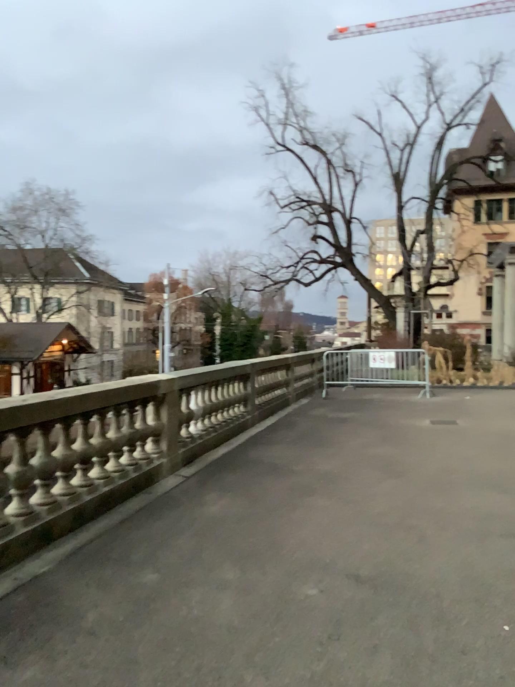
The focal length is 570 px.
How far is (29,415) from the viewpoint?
395 centimetres

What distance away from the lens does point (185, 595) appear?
3270mm

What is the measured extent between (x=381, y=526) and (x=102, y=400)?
8.13 ft

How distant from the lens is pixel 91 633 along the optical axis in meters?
2.87

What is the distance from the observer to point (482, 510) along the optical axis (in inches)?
182

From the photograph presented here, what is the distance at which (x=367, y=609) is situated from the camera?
120 inches

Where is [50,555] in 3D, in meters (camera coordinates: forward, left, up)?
(3.81, 1.38, -1.47)

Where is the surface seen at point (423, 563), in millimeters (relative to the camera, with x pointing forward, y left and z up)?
(3621, -1067, -1450)

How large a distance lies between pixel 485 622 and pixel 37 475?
9.99ft

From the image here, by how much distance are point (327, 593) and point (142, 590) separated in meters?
1.08

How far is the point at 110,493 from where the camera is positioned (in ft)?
15.9

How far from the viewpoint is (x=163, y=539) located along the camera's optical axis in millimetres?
4152

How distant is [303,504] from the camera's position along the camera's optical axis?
494 centimetres

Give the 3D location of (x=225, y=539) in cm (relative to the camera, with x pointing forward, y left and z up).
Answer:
(414, 23, -148)

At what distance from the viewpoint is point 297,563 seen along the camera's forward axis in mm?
3693
